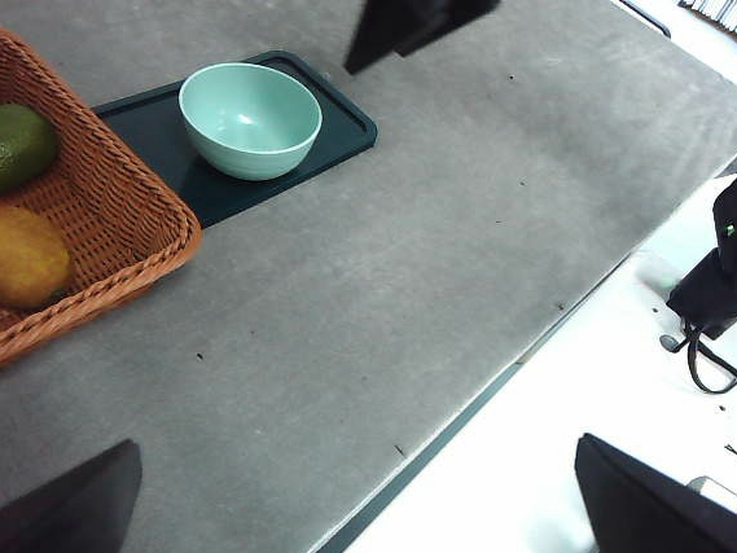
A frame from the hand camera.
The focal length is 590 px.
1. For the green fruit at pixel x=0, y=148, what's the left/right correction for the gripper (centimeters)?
left 25.5 centimeters
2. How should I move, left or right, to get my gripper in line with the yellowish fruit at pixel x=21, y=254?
left
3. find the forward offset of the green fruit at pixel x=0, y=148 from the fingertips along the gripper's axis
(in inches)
12.8 inches
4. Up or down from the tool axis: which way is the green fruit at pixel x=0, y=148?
up
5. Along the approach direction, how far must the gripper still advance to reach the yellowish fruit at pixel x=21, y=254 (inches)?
10.0 inches
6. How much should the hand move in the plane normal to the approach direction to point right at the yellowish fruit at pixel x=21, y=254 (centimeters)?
left 21.4 centimeters and down 2.5 centimeters
